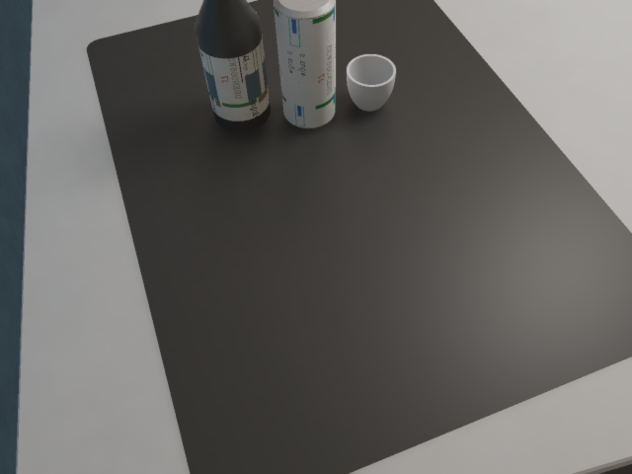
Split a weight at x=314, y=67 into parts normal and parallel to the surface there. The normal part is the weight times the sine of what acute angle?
0°
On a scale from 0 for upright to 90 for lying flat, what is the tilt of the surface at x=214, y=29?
29°
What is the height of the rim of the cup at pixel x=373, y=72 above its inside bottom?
1.4 inches
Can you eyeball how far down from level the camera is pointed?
56°
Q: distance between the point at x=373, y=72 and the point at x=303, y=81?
4.1 inches
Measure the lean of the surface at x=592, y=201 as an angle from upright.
90°
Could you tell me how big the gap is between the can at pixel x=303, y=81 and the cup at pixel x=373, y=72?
0.5 inches
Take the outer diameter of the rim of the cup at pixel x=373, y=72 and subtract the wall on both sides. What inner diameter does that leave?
1.7 inches
